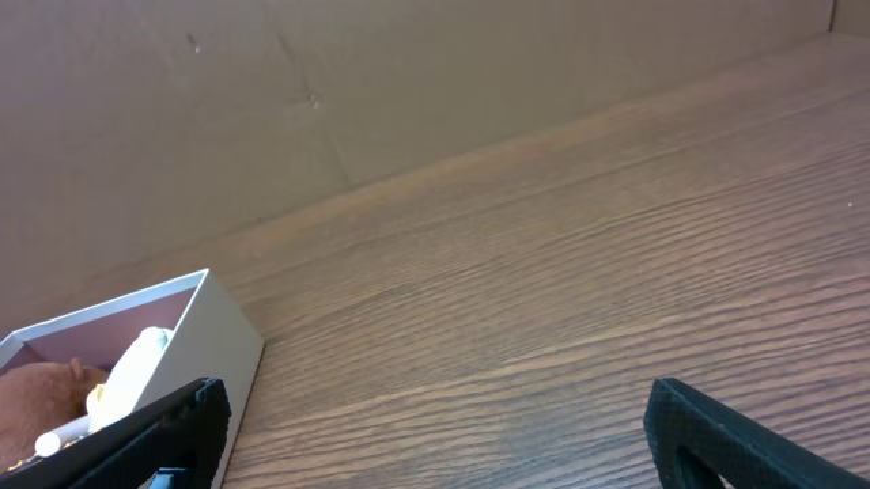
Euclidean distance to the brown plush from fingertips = 38.0 centimetres
